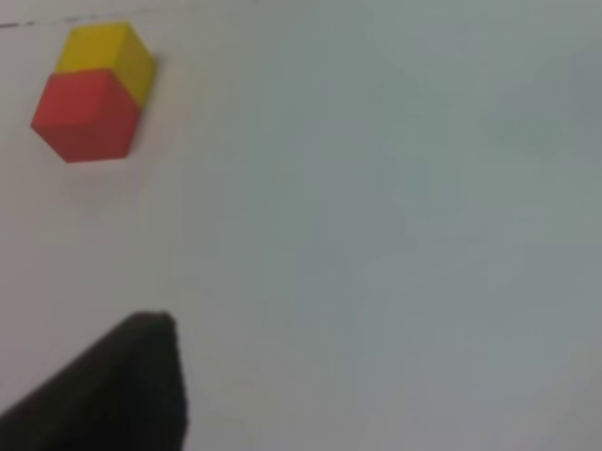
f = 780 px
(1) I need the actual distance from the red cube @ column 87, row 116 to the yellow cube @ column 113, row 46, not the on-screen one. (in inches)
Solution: Straight line: 2.1 inches.
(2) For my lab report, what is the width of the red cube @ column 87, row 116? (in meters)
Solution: 0.063 meters
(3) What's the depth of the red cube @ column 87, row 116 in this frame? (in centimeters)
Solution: Roughly 44.8 centimeters from the viewpoint.
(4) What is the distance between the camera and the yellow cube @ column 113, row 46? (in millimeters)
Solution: About 478 millimeters from the camera.
